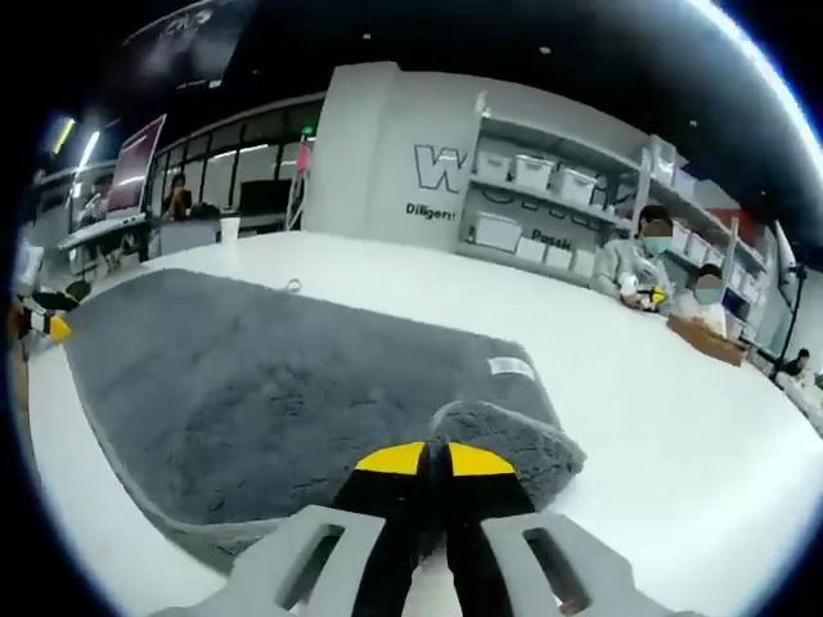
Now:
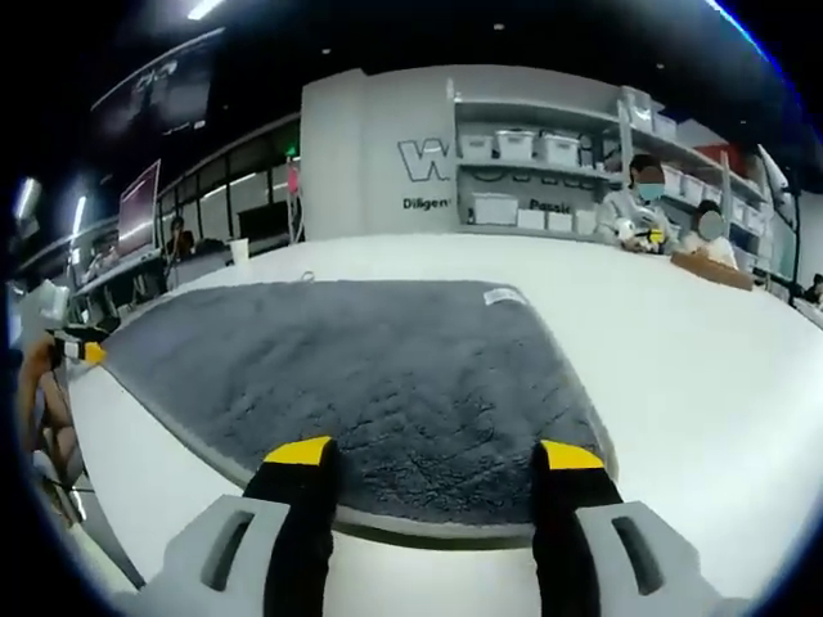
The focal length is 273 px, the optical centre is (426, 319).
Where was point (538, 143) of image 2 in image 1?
[555, 174]
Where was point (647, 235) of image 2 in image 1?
[649, 294]
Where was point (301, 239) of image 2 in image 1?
[296, 226]
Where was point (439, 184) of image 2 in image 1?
[446, 195]
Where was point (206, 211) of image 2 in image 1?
[211, 173]
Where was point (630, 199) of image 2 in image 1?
[634, 250]
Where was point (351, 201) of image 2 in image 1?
[356, 194]
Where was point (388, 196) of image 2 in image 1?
[394, 197]
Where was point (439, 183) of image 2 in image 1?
[446, 194]
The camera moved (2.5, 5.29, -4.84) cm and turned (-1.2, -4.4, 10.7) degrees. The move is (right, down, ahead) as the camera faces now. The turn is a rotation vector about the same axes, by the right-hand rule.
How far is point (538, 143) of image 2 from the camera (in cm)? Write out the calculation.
Match in image 1: (555, 174)
Lens distortion: too large to triangulate
Depth by eye ~ 177.2 cm
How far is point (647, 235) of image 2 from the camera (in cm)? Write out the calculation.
Match in image 1: (649, 294)
Lens distortion: too large to triangulate
Depth by eye ~ 77.7 cm
